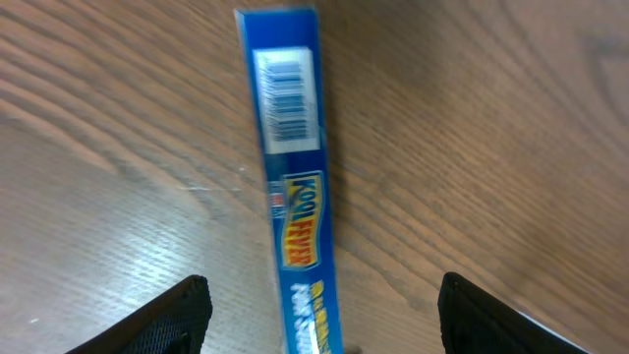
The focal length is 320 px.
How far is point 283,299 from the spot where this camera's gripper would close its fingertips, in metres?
0.026

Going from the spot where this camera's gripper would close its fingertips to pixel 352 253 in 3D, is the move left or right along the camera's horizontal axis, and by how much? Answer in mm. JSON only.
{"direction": "right", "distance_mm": 26}

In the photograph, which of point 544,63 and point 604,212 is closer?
point 544,63

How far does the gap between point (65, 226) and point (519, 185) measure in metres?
0.322

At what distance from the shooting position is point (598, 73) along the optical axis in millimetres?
256

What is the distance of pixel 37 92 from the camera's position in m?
0.180

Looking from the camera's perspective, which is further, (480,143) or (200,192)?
(480,143)

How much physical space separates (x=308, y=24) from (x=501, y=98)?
0.644 ft

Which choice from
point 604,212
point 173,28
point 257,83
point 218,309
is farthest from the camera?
point 604,212

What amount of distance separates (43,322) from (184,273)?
86mm

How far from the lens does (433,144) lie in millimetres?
235

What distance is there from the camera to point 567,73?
25.0 cm

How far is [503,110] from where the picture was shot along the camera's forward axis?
0.798 feet

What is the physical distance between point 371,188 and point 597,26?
22.3cm

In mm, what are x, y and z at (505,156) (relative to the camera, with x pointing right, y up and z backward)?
(147, 17, -248)

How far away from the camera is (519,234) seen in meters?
0.260

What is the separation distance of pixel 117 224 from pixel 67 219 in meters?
0.028

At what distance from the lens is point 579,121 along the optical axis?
258 mm

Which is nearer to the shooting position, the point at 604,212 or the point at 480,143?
the point at 480,143

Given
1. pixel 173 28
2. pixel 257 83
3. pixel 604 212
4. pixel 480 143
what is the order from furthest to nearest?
1. pixel 604 212
2. pixel 480 143
3. pixel 173 28
4. pixel 257 83

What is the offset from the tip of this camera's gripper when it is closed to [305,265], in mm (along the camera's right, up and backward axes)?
(-3, 3, -17)

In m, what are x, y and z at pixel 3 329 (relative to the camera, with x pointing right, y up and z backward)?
(-0.189, -0.091, -0.191)

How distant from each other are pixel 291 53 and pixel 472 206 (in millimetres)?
202

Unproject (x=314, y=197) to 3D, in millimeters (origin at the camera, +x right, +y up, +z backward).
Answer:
(-1, -7, -112)

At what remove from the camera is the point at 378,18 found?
0.215m

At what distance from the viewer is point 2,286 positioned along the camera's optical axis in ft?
0.617

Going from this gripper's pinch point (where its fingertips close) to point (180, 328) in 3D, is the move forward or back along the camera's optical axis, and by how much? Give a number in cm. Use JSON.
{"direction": "back", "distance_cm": 1.7}
